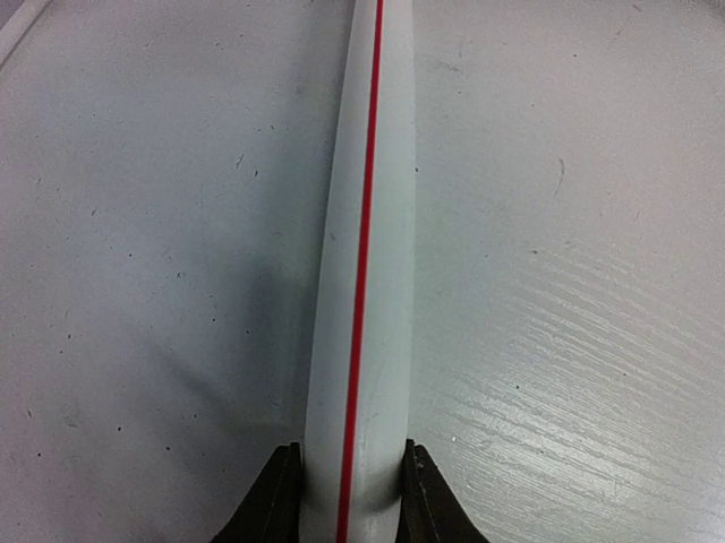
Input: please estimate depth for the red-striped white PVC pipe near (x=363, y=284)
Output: About 4.1 inches
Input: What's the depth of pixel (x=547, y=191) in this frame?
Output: About 4.6 inches
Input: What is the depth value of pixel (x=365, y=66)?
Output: About 5.3 inches
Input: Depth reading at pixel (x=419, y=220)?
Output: About 4.7 inches
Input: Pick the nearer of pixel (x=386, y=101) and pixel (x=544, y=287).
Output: Pixel (x=544, y=287)
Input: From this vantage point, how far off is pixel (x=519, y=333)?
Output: About 4.1 inches
